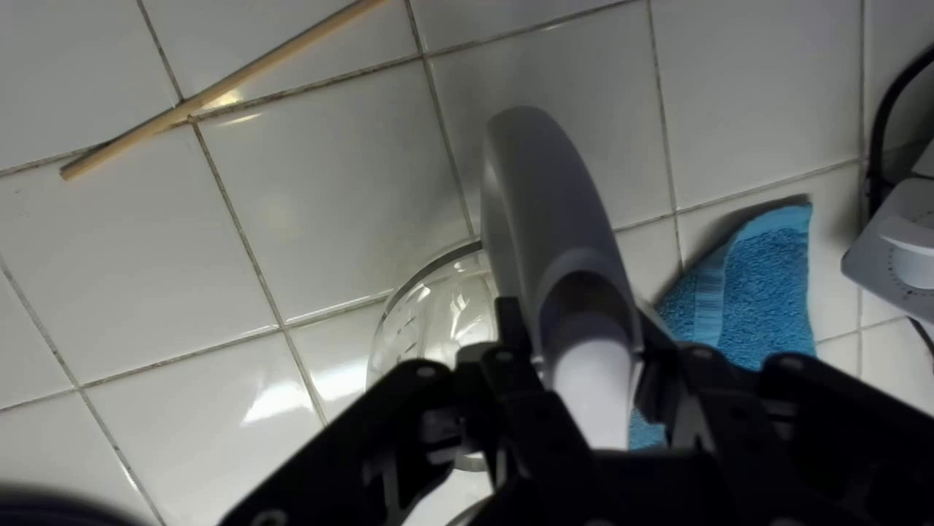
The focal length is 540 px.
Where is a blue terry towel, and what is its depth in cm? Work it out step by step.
Pixel: (734, 305)
Endpoints: (669, 290), (806, 286)
Size in pixels = √((806 − 669)² + (290 − 286)²) = 137 px
Physical size ≈ 8.0 cm
Distance = focal length × physical size / size in pixels = 540 × 8.0 / 137 = 31.5 cm
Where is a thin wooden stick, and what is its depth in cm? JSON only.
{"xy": [206, 93], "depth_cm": 24.4}
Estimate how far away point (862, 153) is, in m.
0.294
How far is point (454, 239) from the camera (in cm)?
28.2
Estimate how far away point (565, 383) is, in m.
0.133
